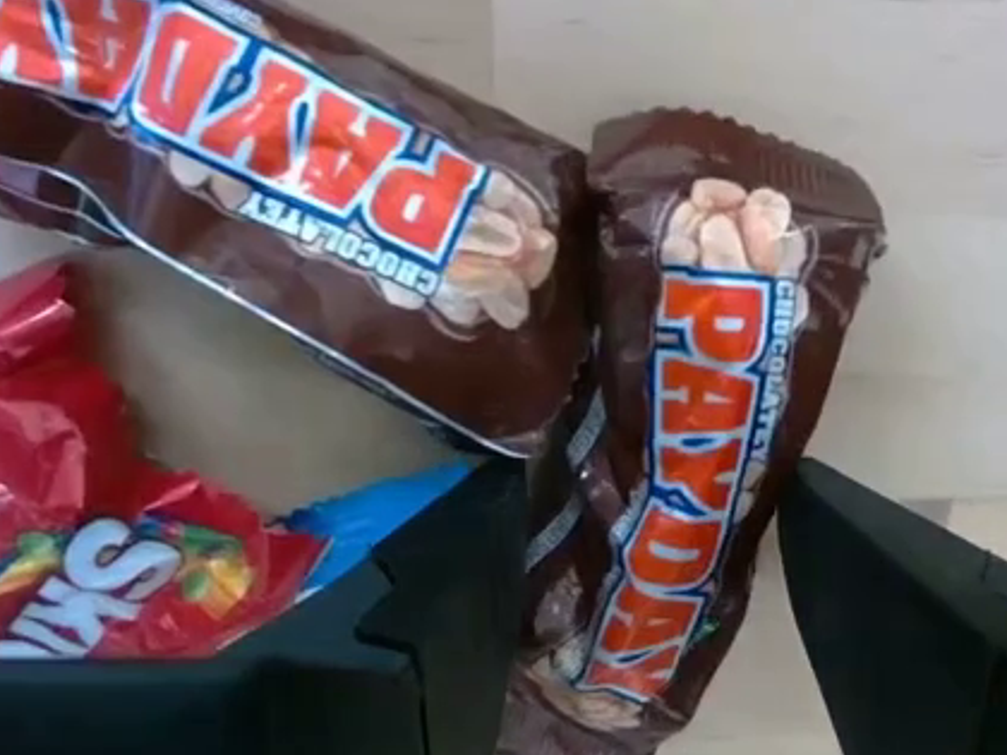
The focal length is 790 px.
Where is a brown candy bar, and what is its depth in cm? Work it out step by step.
Position in the image: (87, 73)
Opposite edges: (163, 259), (277, 3)
Apparent size = sqrt((277 - 163)^2 + (259 - 3)^2) = 280 px
Physical size: about 3.3 cm
Distance = focal length * physical size / apparent size = 790 * 3.3 / 280 = 9.3 cm
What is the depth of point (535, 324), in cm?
9.5
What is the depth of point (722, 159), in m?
0.095
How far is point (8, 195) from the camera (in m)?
0.092
